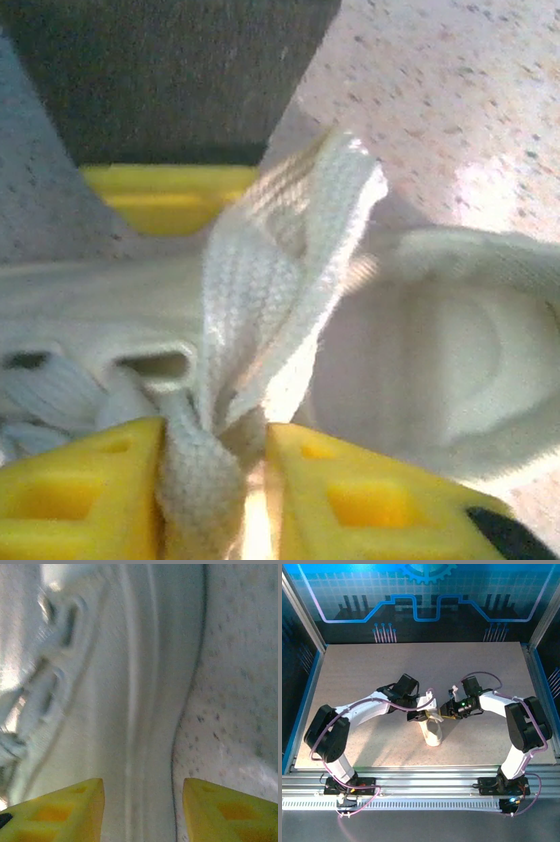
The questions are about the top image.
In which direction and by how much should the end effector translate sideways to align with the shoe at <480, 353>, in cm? About 8.7cm right, I think.
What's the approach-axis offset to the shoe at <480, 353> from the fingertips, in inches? That'd be 2.9in.
